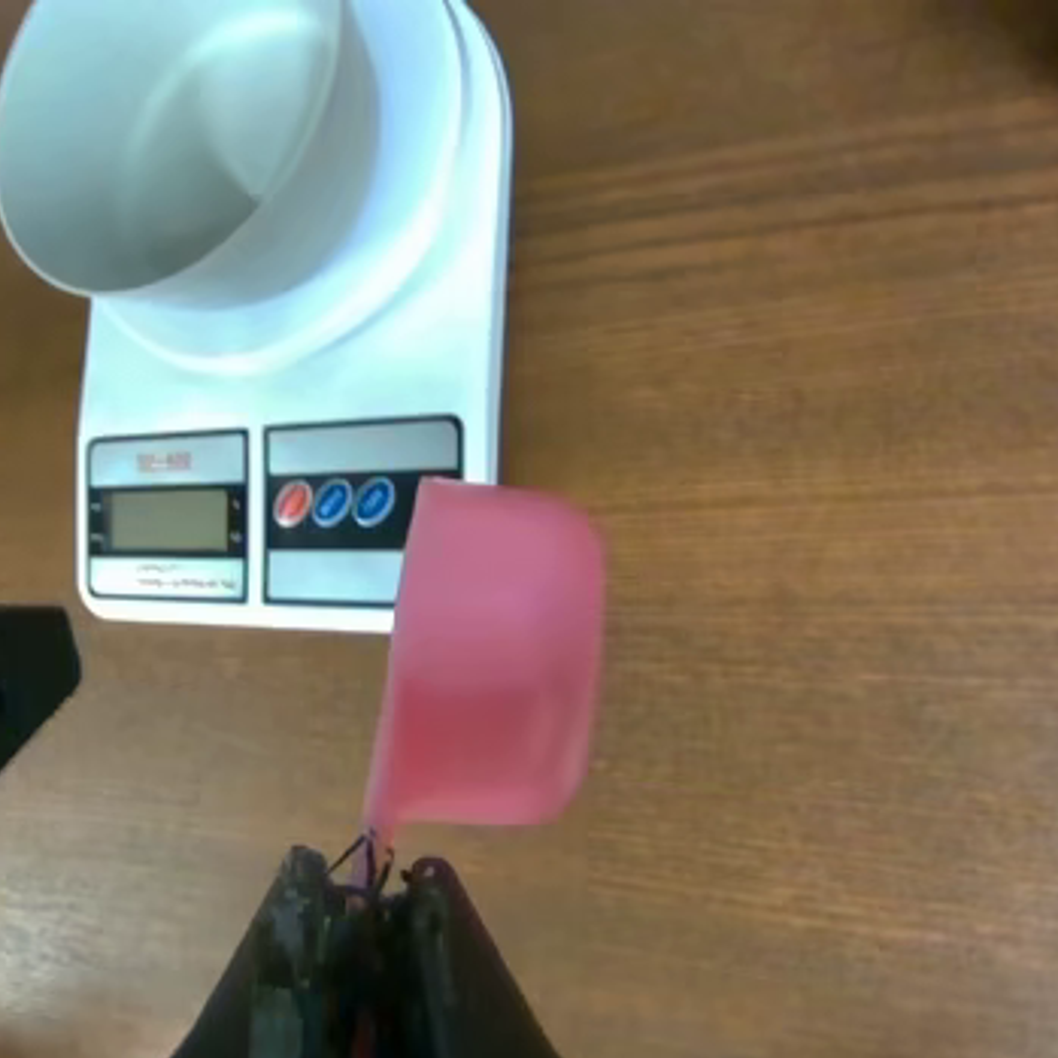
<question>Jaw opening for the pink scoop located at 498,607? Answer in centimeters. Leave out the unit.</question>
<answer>2.3</answer>
